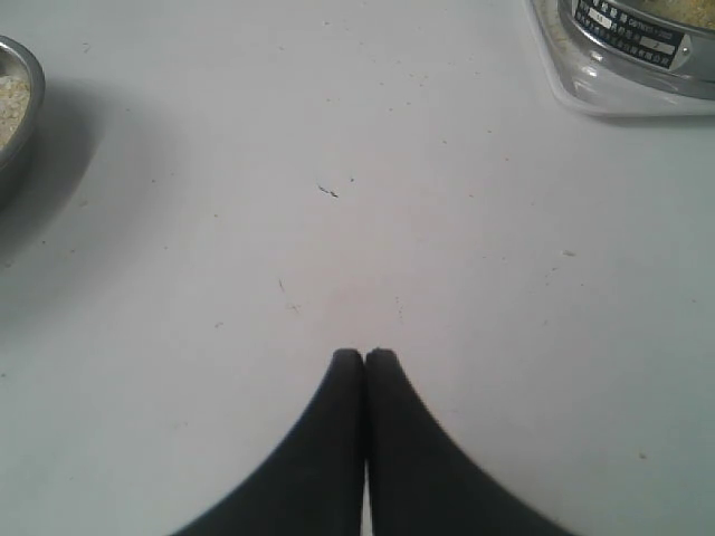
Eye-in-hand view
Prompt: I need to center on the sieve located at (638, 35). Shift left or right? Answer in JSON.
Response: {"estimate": "right"}

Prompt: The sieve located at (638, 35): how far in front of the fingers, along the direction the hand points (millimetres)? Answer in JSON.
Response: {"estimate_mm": 271}

